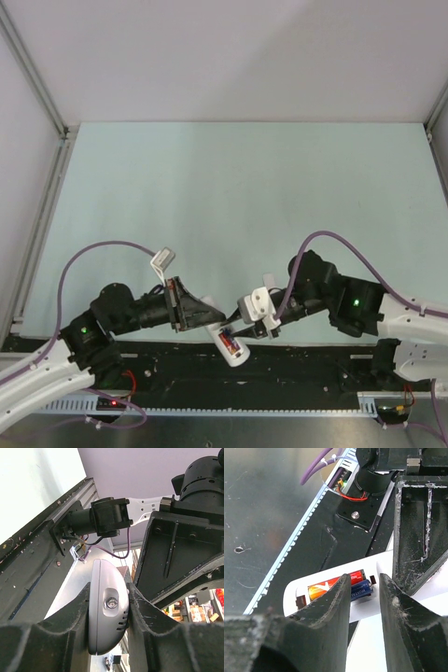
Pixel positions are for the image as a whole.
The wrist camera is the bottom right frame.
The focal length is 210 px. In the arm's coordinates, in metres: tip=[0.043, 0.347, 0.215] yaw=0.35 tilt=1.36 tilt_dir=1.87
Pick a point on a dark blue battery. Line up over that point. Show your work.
Dark blue battery: at (361, 590)
Where the gripper would land: (362, 581)
Error right in the image ~ 0.000 m
Error up in the image ~ -0.006 m
Image right, in the arm's axes = (cos(yaw), sin(yaw)) = (cos(0.35), sin(0.35)) = (0.939, 0.343)
Image up, in the arm's axes = (-sin(yaw), cos(yaw)) = (-0.343, 0.939)
Move = error right * image right + error up * image up = 0.000 * (0.939, 0.343) + (-0.006) * (-0.343, 0.939) = (0.002, -0.006) m
New position = tip + move = (0.043, 0.347) + (0.002, -0.006) = (0.045, 0.341) m
Distance to move = sqrt(0.002**2 + (-0.006)**2) = 0.006 m
Lined up before moving (within 0.02 m)? 0.006 < 0.02, so yes
